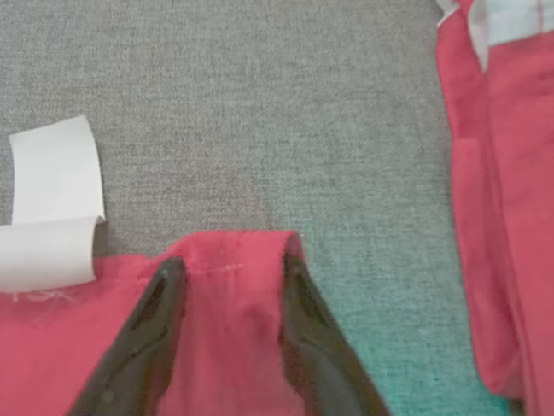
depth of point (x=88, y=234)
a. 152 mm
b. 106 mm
b. 106 mm

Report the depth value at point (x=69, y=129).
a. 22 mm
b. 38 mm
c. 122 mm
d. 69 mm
c. 122 mm

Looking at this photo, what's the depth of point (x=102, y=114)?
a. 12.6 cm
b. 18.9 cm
a. 12.6 cm

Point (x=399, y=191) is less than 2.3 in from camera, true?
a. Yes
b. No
b. No

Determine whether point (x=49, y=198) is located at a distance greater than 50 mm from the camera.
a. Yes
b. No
a. Yes

